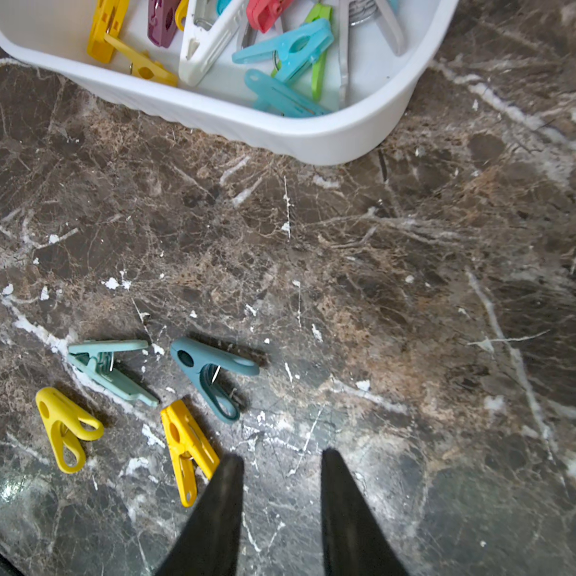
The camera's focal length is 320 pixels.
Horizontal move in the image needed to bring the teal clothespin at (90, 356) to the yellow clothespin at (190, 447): right.
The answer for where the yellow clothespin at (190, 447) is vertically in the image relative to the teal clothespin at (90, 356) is down.
